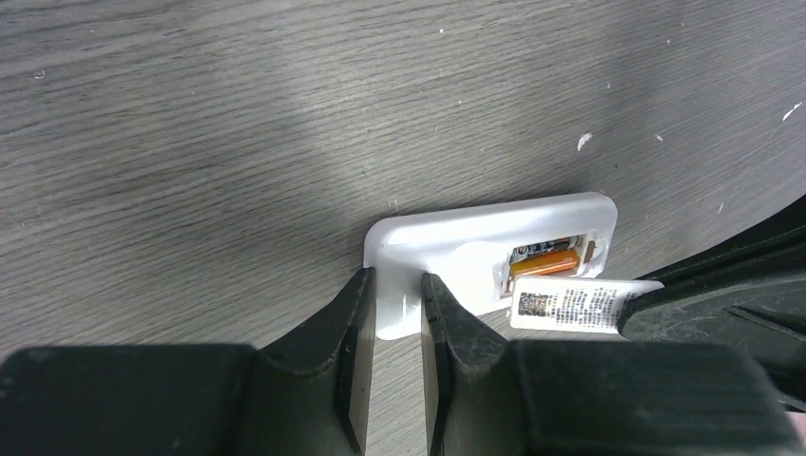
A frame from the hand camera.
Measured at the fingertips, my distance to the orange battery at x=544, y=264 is 0.071 m.
